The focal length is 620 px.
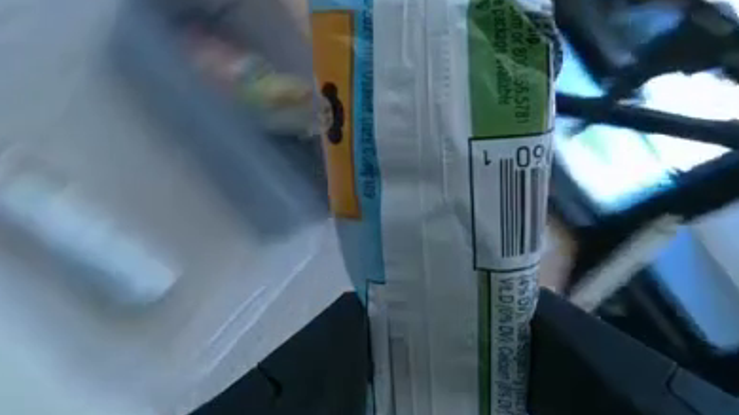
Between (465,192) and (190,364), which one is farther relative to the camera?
(190,364)

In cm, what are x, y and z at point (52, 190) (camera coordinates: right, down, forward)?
(-18.1, -1.0, 34.6)

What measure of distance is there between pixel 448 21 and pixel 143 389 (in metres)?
0.307

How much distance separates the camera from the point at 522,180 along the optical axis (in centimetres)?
9.5

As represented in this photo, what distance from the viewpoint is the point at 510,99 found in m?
0.093

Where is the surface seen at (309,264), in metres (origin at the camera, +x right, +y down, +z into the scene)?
(-0.044, 0.042, 0.451)

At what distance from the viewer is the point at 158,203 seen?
38.9 cm

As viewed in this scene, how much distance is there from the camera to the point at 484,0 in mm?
93

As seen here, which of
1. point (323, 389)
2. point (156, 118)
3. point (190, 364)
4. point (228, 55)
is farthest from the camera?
point (228, 55)

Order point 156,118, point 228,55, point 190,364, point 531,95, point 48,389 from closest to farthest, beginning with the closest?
point 531,95, point 48,389, point 190,364, point 156,118, point 228,55

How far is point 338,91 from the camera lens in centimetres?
10.2

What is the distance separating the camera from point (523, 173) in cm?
9.5

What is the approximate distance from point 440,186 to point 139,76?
351mm

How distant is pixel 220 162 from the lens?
1.371ft

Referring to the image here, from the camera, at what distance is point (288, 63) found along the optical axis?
0.501 metres

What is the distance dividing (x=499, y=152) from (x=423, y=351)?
0.034 meters

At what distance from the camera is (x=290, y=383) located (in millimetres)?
71

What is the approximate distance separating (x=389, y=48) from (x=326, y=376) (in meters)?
0.051

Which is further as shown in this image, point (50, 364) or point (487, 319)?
point (50, 364)

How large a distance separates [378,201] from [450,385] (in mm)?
32

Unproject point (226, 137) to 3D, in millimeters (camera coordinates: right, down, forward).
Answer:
(-98, -48, 419)

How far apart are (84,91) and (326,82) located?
33.5cm

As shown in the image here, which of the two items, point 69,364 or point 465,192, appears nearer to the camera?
point 465,192
